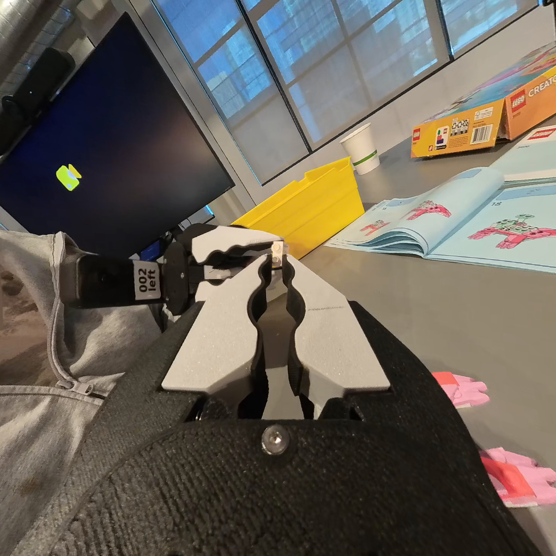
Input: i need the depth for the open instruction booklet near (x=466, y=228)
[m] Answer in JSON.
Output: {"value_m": 0.240}
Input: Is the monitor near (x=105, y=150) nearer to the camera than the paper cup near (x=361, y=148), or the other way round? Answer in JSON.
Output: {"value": "paper cup"}
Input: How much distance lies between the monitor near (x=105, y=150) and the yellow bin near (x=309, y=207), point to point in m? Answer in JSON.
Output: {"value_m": 1.737}
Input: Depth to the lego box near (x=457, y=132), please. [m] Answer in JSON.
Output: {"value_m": 0.391}
